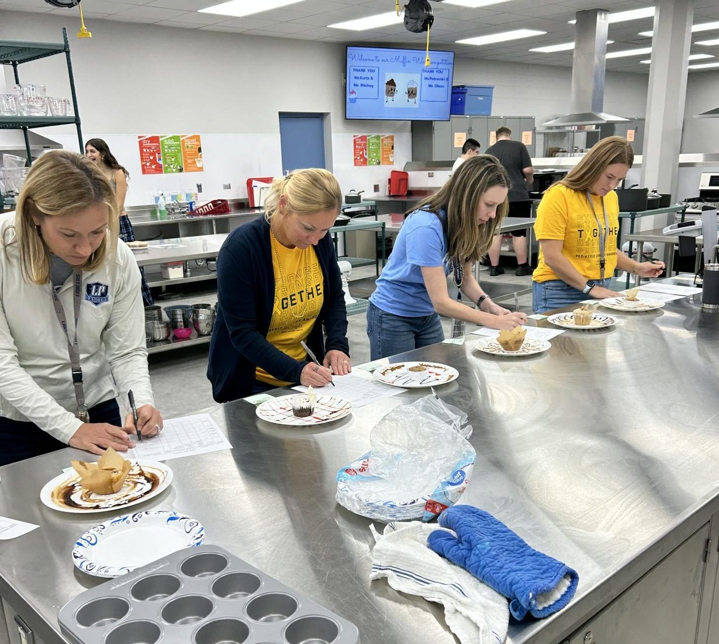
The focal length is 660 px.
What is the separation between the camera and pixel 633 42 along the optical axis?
31.1 feet

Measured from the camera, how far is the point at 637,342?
2281mm

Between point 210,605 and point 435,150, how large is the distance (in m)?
9.28

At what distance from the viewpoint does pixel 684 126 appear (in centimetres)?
1350

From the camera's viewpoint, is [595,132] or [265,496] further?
[595,132]

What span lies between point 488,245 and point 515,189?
17.6ft

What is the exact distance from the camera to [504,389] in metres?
1.85

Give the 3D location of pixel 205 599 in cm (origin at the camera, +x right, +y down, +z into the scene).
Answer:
(-21, 37, 89)

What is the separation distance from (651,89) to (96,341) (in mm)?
7023

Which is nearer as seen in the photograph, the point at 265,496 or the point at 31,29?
the point at 265,496

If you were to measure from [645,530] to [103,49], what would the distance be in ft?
24.2

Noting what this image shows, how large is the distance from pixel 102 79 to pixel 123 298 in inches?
243

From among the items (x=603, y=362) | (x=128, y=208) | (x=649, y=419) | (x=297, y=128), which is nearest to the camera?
(x=649, y=419)

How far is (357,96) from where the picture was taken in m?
8.85

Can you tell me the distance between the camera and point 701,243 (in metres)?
3.52

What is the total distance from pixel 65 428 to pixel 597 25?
751 centimetres

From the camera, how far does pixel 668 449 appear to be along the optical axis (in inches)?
57.3

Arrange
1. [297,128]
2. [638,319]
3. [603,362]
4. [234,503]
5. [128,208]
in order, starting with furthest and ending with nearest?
[297,128], [128,208], [638,319], [603,362], [234,503]

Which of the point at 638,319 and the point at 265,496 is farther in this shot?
the point at 638,319

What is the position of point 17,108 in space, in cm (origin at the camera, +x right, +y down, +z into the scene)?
(-209, -130, 402)

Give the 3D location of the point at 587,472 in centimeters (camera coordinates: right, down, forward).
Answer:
(47, 31, 136)

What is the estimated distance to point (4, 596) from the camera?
1.06m

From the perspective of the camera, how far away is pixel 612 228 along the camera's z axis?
2927mm
